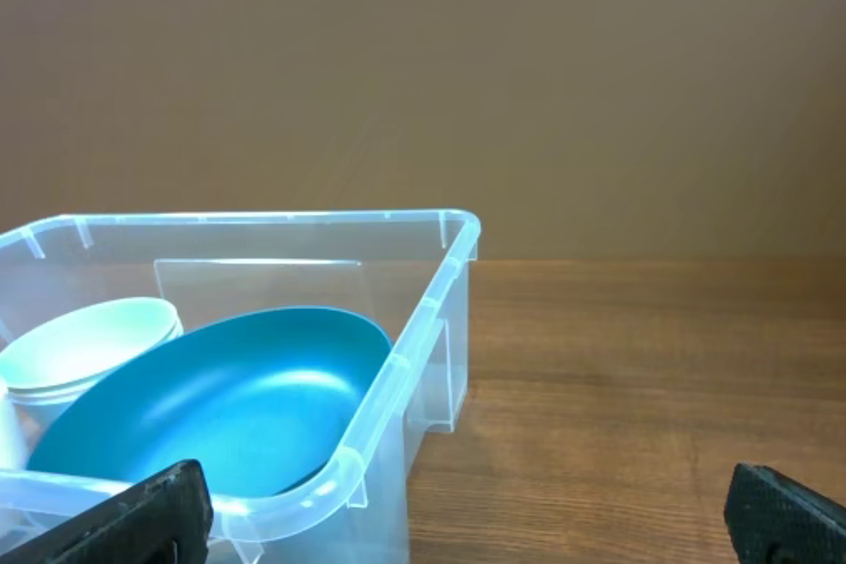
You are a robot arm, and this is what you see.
Q1. Is the separation between the container at column 374, row 264 and the tool tip below 0.2 m? True or false?
A1. false

